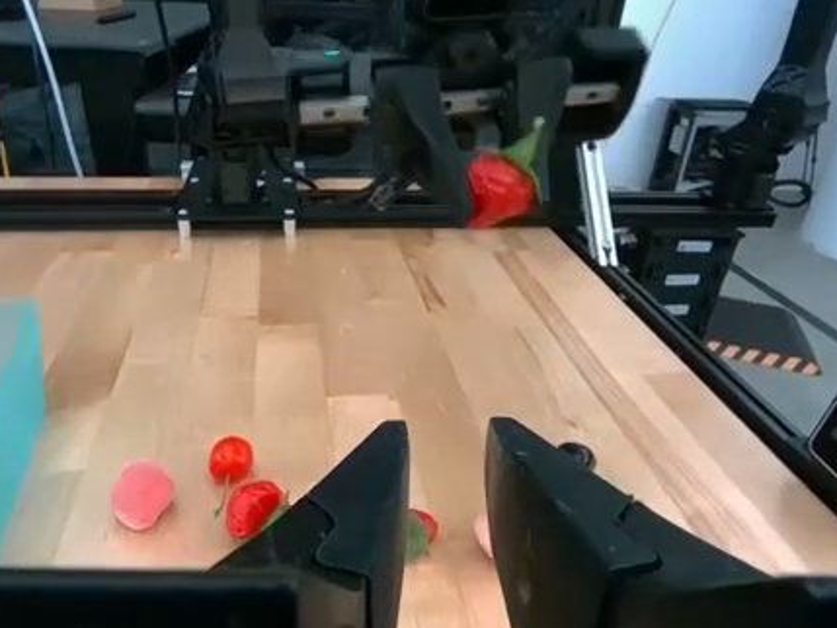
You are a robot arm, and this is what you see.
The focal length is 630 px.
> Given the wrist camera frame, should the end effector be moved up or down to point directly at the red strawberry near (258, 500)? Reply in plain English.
The answer is down.
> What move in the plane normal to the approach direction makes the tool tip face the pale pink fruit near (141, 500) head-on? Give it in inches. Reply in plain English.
Move 5.3 inches to the left and 5.0 inches down.
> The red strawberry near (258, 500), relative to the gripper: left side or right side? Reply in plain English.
Left, as far as I can tell.
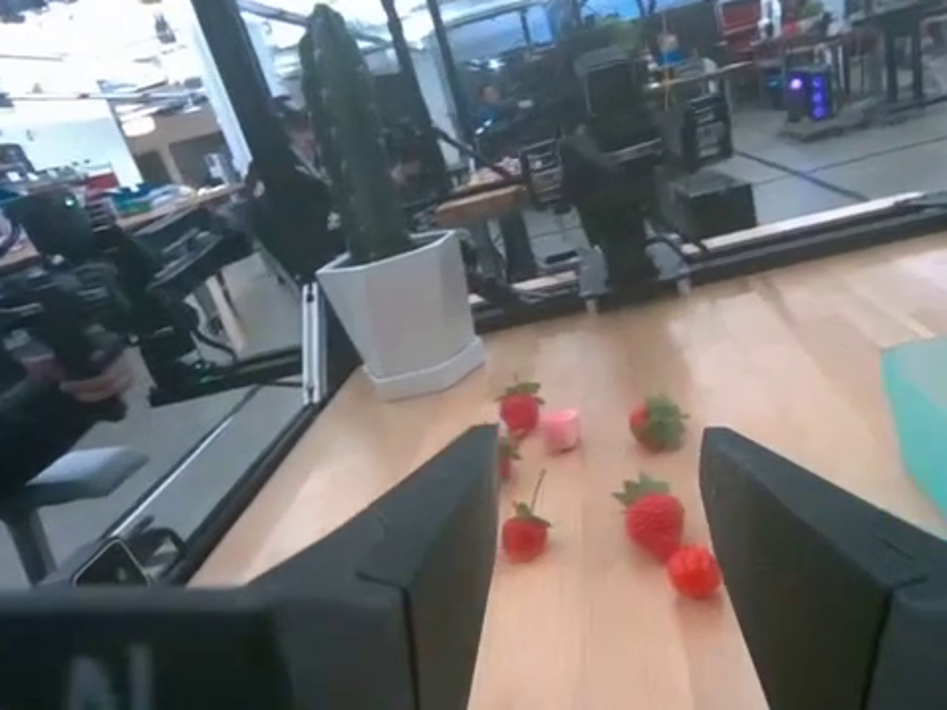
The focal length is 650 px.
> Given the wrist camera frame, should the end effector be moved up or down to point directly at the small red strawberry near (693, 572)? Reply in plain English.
The answer is down.
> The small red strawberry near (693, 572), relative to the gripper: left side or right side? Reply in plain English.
Right, as far as I can tell.
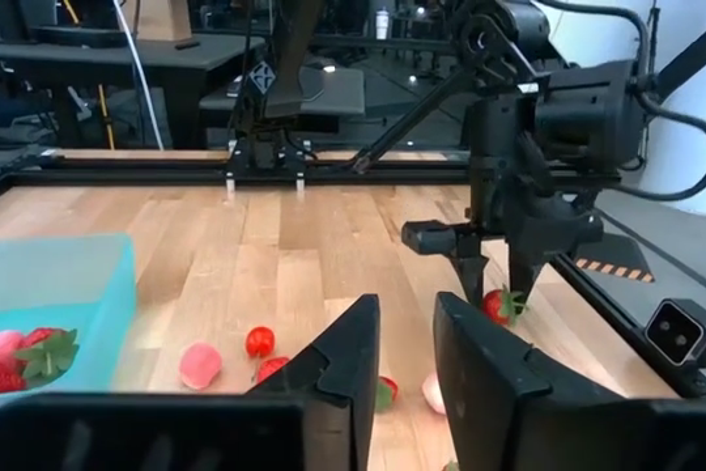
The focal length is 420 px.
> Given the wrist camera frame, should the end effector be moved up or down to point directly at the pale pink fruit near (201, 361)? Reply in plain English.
The answer is down.
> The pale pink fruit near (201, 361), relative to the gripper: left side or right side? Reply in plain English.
Left, as far as I can tell.
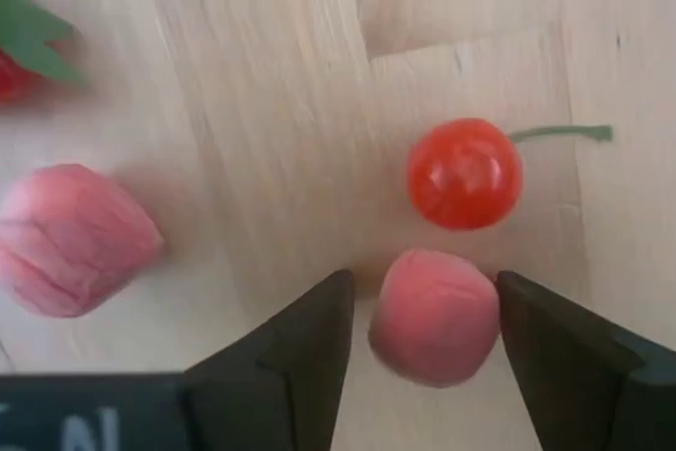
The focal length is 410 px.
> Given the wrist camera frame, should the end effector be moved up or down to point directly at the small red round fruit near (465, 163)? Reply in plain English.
The answer is up.
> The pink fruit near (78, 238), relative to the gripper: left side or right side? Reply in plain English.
Left, as far as I can tell.
